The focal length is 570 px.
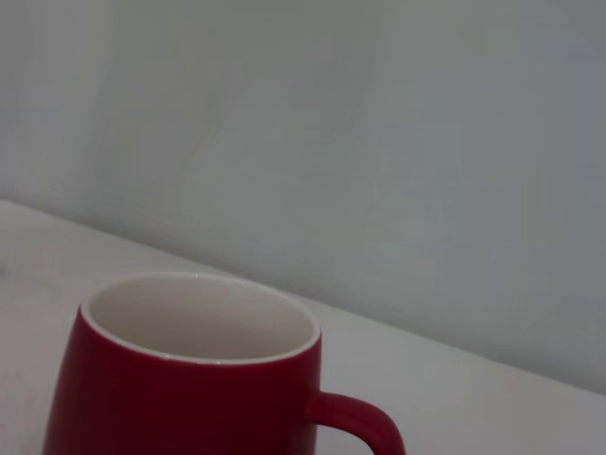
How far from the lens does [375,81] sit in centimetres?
48.1

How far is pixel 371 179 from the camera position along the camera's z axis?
503 millimetres

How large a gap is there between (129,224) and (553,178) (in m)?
0.409

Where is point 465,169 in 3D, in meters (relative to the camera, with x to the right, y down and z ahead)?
(0.129, -0.049, 0.475)

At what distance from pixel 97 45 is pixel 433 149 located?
1.122 feet

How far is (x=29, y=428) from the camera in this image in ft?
0.984

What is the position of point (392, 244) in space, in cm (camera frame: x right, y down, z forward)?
(7.4, 1.4, 51.1)

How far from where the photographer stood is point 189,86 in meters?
0.541

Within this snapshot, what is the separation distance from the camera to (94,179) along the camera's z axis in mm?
604

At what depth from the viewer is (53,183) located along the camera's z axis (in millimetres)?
625

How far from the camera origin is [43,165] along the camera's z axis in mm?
624

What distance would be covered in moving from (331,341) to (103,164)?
309mm

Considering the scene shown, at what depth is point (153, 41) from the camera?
21.38 inches

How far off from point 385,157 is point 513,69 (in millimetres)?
120
